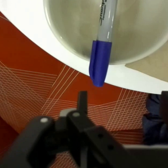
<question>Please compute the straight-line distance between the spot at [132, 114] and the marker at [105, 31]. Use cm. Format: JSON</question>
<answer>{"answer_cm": 73.5}</answer>
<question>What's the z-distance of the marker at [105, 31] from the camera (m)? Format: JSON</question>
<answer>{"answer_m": 0.208}</answer>
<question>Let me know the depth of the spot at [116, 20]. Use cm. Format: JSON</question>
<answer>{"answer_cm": 23.9}</answer>
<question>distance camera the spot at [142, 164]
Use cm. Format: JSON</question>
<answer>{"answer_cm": 7.7}</answer>
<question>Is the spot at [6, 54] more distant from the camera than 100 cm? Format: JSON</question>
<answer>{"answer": false}</answer>
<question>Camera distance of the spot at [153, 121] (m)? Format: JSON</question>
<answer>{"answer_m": 0.845}</answer>
